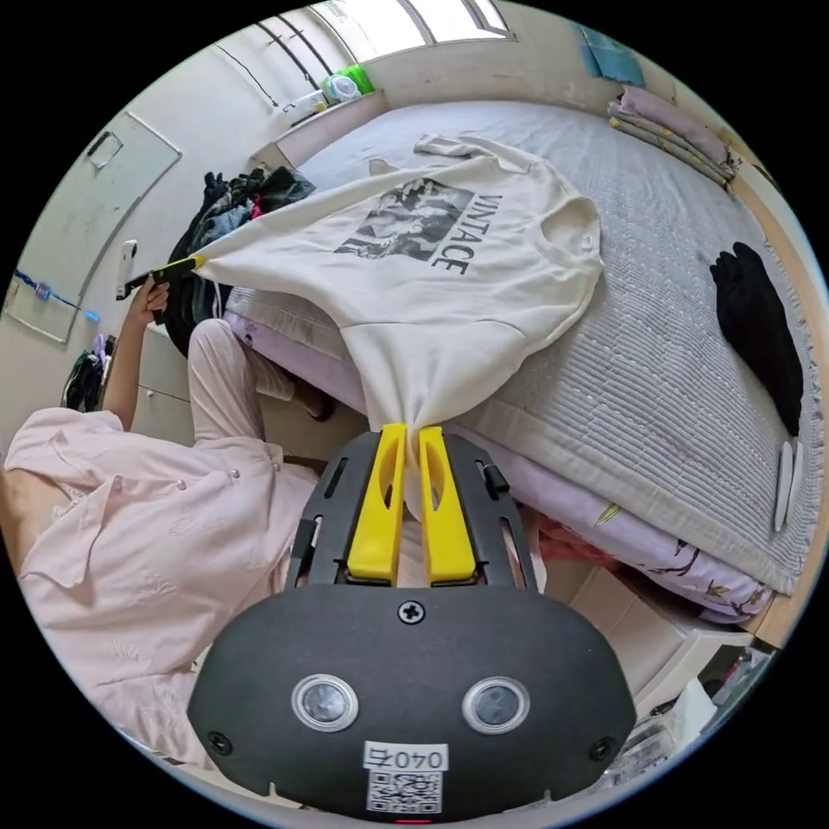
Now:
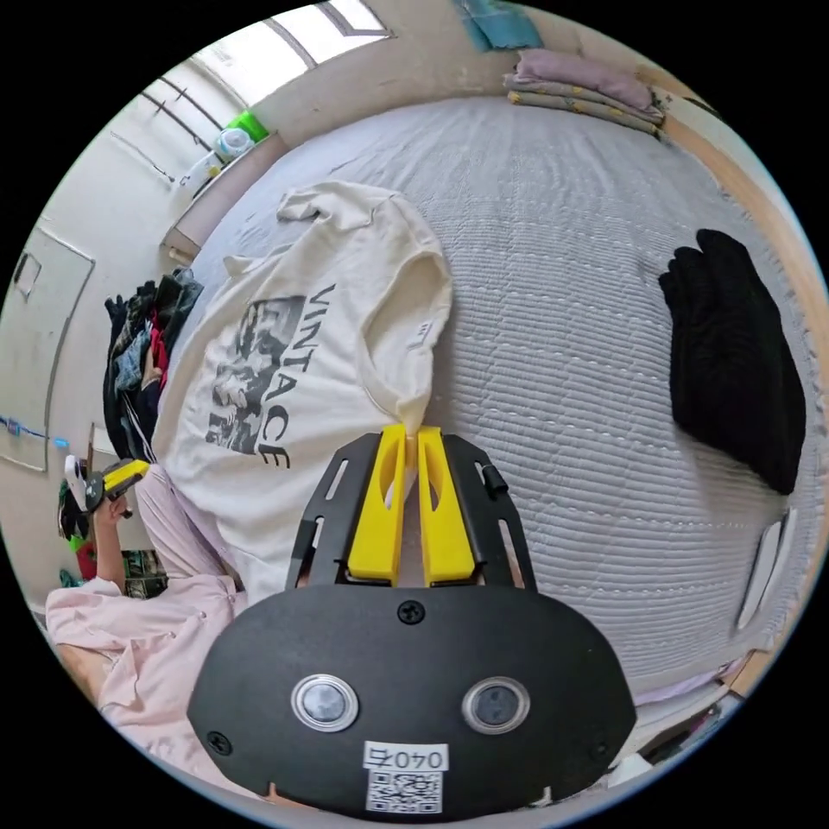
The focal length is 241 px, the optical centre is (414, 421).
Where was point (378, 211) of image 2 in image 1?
[535, 166]
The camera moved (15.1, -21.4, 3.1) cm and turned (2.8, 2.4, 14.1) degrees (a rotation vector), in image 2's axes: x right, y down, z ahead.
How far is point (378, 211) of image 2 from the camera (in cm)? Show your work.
Same point in image 1: (535, 166)
Lens distortion: too large to triangulate
Depth ≈ 28.0 cm
